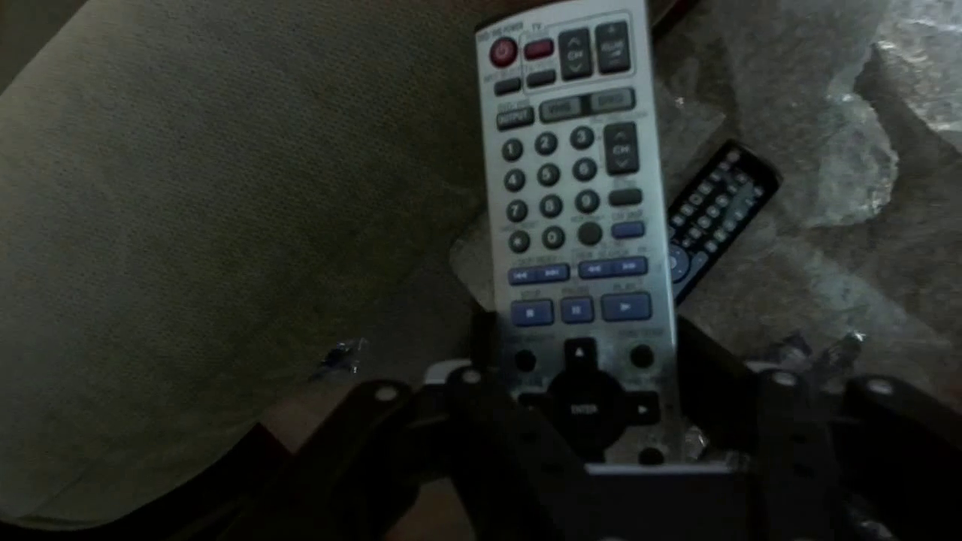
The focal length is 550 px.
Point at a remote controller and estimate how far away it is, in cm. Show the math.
Location: (576, 196)
Opposite edges: (491, 239), (665, 227)
Size in the image = √((665 − 491)² + (239 − 227)²) = 174 px
Physical size ≈ 5.1 cm
Distance = focal length × physical size / size in the image = 550 × 5.1 / 174 = 16.1 cm
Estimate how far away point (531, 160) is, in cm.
16.6
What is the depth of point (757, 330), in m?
0.40
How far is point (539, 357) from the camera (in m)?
0.16
